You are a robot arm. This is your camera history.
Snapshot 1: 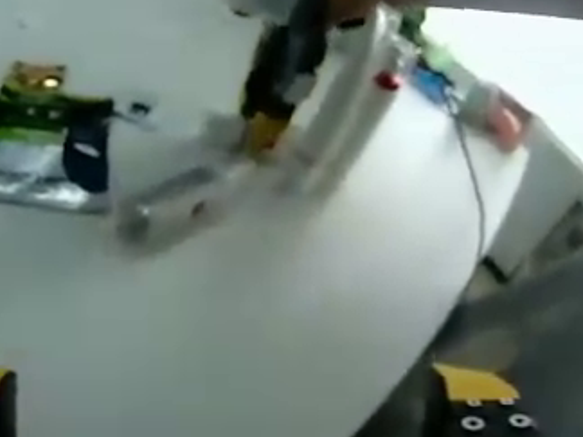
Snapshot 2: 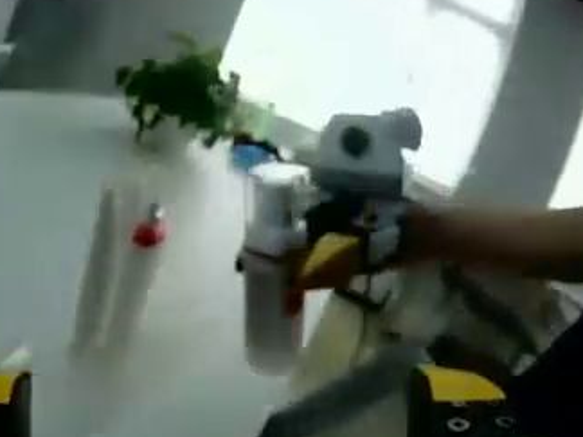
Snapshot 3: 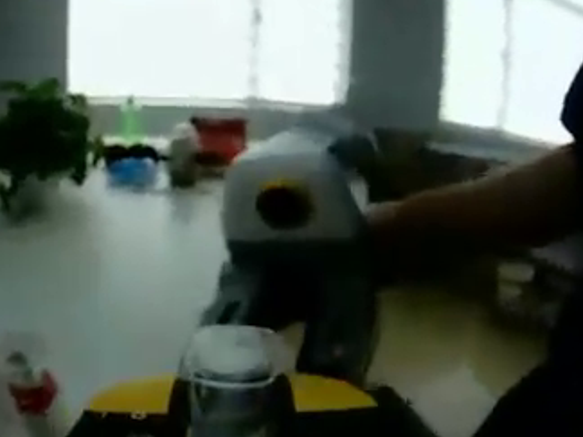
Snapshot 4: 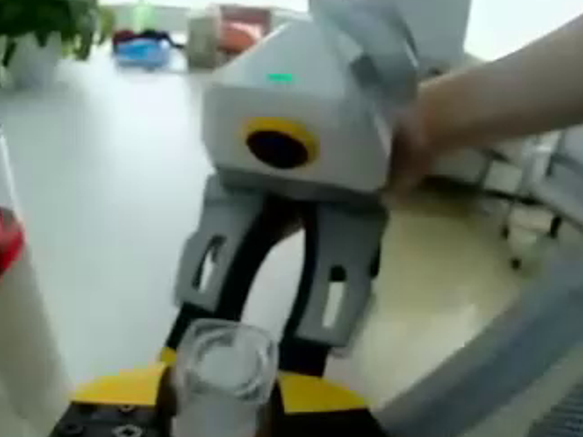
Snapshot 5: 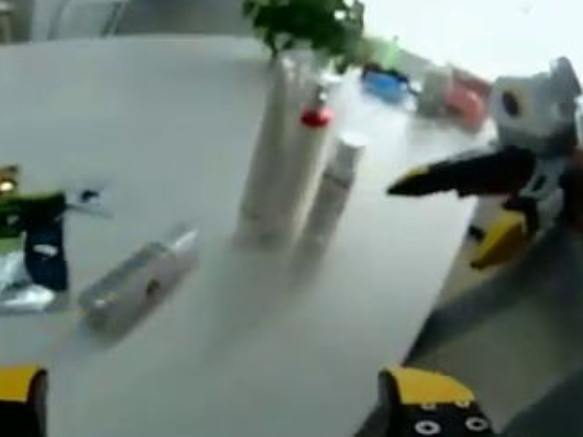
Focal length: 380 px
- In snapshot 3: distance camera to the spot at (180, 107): 87.2 inches
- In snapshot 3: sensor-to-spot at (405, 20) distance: 85.1 inches
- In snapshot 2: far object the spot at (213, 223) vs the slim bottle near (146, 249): the spot at (213, 223)
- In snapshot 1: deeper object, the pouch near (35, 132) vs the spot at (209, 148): the spot at (209, 148)
